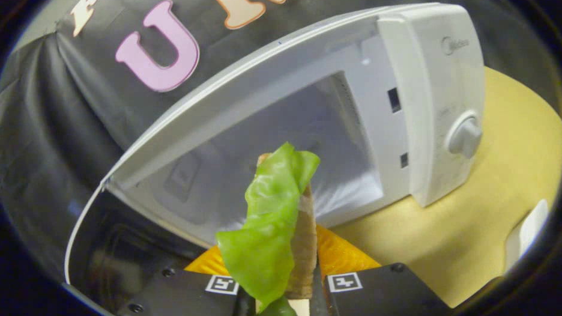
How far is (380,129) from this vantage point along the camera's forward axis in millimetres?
136

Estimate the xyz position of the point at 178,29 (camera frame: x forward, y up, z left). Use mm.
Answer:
(357, 391, 286)

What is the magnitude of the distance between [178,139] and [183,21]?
0.489 meters

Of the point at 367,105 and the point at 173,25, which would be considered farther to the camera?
the point at 173,25

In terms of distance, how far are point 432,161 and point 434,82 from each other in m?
0.083

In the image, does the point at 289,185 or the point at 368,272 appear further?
the point at 289,185

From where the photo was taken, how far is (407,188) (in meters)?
0.199

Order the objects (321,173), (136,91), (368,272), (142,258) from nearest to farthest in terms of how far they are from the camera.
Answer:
1. (368,272)
2. (321,173)
3. (136,91)
4. (142,258)

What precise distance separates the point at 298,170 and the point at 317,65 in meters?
0.070

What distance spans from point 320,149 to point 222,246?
26.4cm

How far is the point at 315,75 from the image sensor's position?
103 mm

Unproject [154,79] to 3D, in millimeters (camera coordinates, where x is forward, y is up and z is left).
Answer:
(443, 262, 384)

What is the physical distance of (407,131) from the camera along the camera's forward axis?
0.137 metres

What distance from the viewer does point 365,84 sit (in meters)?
0.109

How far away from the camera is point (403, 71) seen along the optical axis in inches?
3.62

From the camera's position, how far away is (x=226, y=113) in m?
0.119

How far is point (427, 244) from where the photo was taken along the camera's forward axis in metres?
0.160

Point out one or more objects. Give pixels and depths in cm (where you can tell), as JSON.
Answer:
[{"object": "knob", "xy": [463, 136]}, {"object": "sandwich", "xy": [284, 223], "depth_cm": 8.3}, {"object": "open microwave oven", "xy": [422, 104], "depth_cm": 10.0}]
